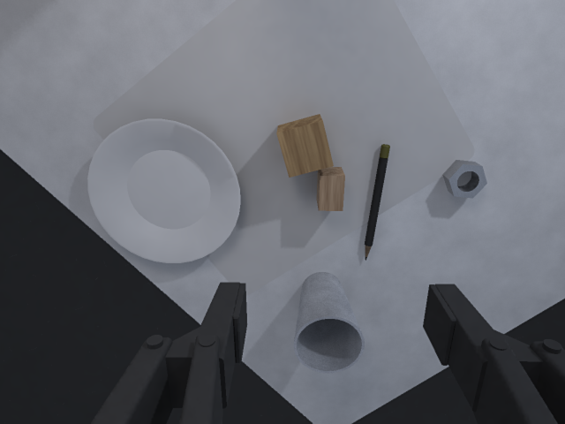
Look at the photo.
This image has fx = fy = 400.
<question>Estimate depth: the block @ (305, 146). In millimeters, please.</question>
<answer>412</answer>
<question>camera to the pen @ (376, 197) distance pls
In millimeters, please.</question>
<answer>472</answer>
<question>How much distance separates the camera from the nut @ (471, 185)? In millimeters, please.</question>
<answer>464</answer>
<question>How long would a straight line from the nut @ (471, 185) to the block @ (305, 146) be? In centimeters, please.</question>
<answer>20.8</answer>
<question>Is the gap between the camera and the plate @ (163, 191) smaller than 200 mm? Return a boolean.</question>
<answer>false</answer>
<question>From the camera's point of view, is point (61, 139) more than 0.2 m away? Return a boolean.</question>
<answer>true</answer>
